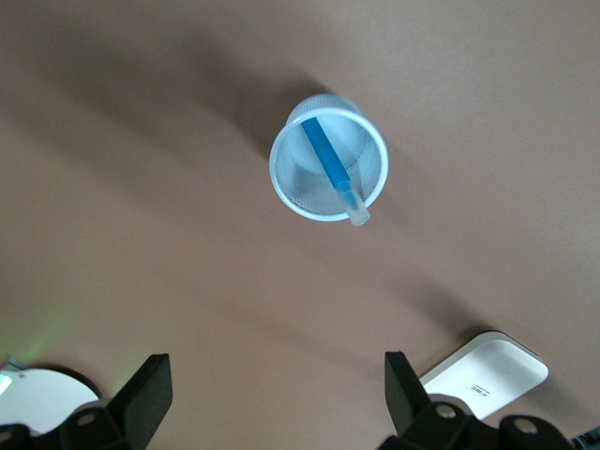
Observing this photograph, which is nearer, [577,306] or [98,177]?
[98,177]

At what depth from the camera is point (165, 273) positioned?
1.487 feet

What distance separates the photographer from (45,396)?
520 mm

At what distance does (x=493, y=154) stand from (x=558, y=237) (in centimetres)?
13.3

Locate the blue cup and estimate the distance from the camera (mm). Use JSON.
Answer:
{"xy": [302, 184], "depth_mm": 336}

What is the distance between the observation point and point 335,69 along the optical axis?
32.8 cm

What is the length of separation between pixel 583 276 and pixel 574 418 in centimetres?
27.6

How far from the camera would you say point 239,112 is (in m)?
0.351

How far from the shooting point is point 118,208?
0.411m

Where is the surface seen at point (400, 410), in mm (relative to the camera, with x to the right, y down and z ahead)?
(34, 63, 124)

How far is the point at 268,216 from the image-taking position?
0.406 meters

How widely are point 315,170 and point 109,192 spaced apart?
0.760 feet

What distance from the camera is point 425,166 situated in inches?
14.49

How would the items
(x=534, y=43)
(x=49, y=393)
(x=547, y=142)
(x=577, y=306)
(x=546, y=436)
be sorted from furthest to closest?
(x=49, y=393), (x=577, y=306), (x=547, y=142), (x=534, y=43), (x=546, y=436)

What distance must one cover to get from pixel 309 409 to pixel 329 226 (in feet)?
1.090

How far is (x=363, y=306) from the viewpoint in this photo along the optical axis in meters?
0.463

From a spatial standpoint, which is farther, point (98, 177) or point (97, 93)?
point (98, 177)

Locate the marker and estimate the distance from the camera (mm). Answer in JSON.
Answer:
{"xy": [330, 166], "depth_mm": 298}

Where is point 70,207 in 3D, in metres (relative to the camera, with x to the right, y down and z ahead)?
(-0.266, -0.022, 0.414)
